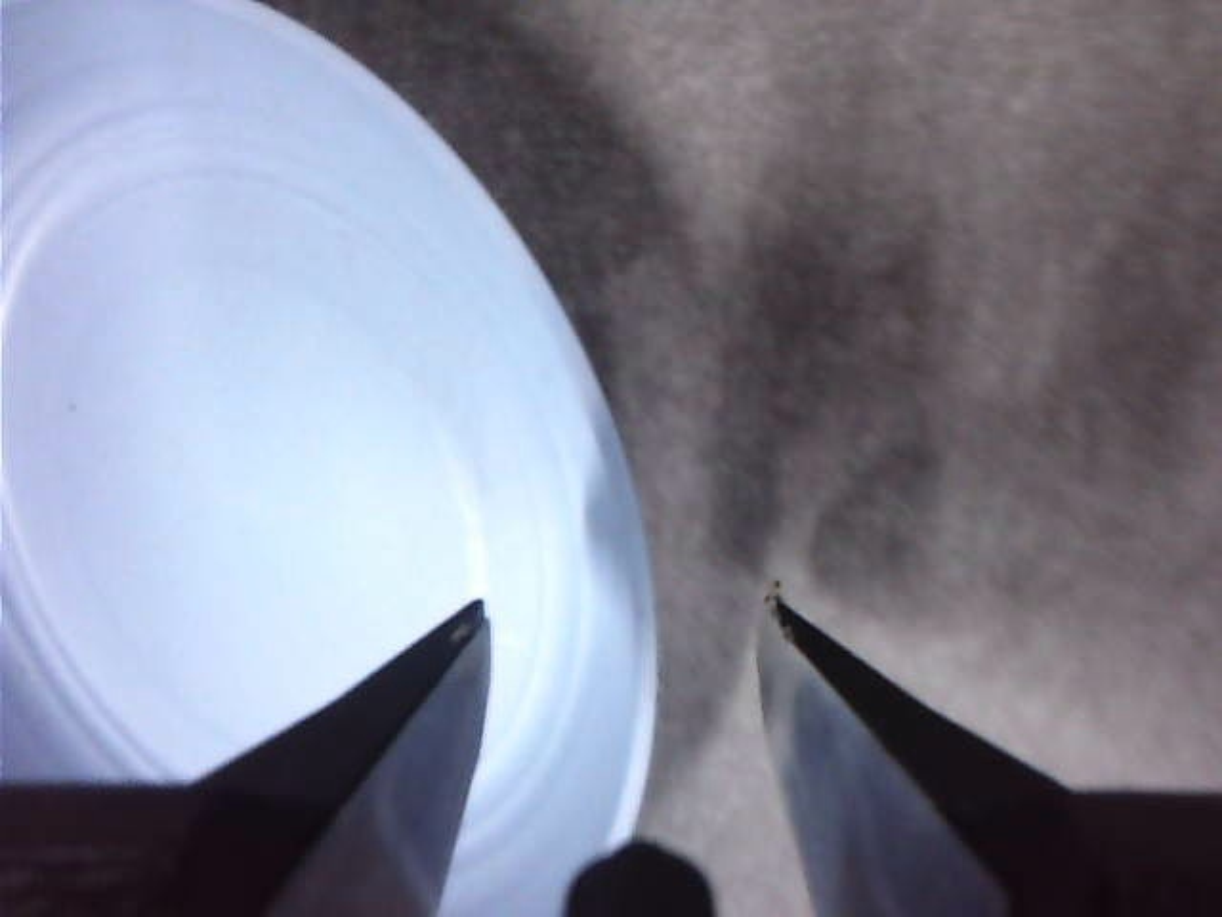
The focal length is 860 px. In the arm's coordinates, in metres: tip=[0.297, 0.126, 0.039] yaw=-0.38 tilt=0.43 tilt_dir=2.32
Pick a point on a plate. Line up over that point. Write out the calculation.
Plate: pixel (308, 421)
Spot straight below the gripper: (699, 593)
Error right in the picture ≈ -0.074 m
Error up in the picture ≈ 0.027 m
Picture right, in the arm's axes = (cos(yaw), sin(yaw)) = (cos(-0.38), sin(-0.38)) = (0.929, -0.371)
Picture up, in the arm's axes = (-sin(yaw), cos(yaw)) = (0.371, 0.929)
Move = error right × picture right + error up × picture up = -0.074 × (0.929, -0.371) + 0.027 × (0.371, 0.929) = (-0.059, 0.053) m
Target = tip + move = (0.297, 0.126) + (-0.059, 0.053) = (0.238, 0.179) m
Distance to move = √((-0.059)² + 0.053²) = 0.079 m
Lined up already (within 0.02 m)? 0.079 ≥ 0.02, so no
